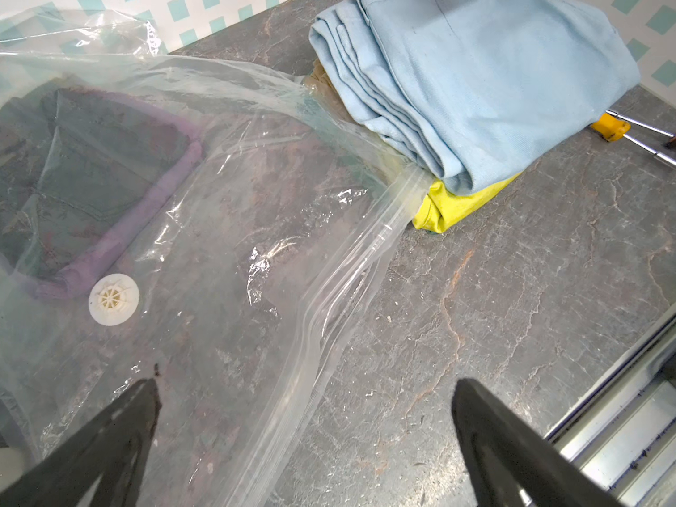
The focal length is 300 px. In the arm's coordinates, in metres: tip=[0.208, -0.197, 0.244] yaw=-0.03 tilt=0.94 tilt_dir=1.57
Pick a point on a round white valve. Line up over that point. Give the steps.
Round white valve: pixel (113, 299)
Spot straight below the gripper: (307, 397)
Error right in the picture ~ -0.223 m
Error up in the picture ~ 0.096 m
Picture right, in the arm's axes = (cos(yaw), sin(yaw)) = (cos(-0.03), sin(-0.03)) = (1.000, -0.030)
Picture up, in the arm's axes = (-sin(yaw), cos(yaw)) = (0.030, 1.000)
Move = error right * picture right + error up * picture up = -0.223 * (1.000, -0.030) + 0.096 * (0.030, 1.000) = (-0.220, 0.103) m
Goal = tip + move = (0.208, -0.197) + (-0.220, 0.103) = (-0.012, -0.094) m
Distance to move = sqrt((-0.220)**2 + 0.103**2) = 0.243 m
Lined up before moving (within 0.02 m)? 0.243 >= 0.02, so no
